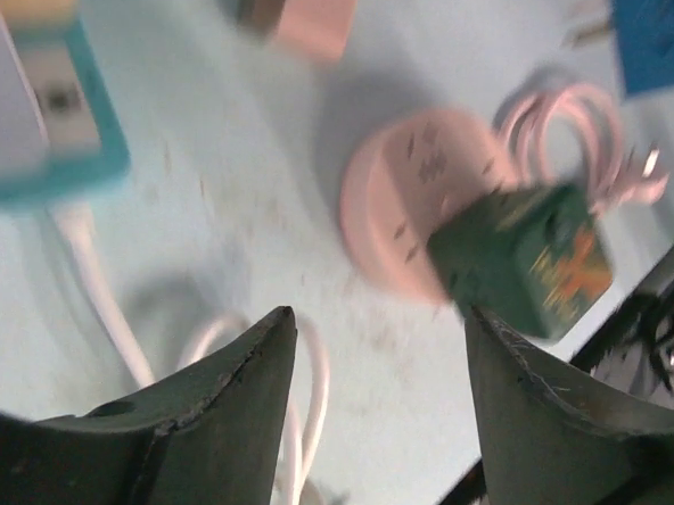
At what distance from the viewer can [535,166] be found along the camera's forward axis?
0.310 metres

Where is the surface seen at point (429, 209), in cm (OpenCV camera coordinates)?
(4.6, -2.1, 23.8)

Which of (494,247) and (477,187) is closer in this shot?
(494,247)

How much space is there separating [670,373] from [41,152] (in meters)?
0.436

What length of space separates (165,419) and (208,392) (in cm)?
1.5

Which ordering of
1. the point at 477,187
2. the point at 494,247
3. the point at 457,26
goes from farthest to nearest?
the point at 457,26 > the point at 477,187 > the point at 494,247

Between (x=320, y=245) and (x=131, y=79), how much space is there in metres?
0.108

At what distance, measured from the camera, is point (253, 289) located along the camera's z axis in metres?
0.232

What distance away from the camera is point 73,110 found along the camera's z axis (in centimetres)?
17.3

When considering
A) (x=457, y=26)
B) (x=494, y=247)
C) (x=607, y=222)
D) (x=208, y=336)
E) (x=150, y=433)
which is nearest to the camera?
(x=150, y=433)

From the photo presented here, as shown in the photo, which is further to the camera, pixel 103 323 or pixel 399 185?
pixel 399 185

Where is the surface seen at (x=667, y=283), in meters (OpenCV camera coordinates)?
(0.271, 0.026, 0.373)

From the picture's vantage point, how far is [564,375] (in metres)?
0.086

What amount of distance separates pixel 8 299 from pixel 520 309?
7.77 inches

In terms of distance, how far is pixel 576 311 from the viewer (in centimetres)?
20.2

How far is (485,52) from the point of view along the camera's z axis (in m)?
0.290

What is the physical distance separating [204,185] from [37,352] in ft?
0.298

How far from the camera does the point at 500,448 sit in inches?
3.91

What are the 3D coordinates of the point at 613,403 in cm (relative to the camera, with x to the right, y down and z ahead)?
(4.2, 2.3, 7.0)

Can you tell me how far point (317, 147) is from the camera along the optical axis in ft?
0.802

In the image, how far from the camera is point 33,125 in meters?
0.132

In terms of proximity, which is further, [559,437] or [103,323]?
[103,323]

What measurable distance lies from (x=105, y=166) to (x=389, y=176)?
11.7cm
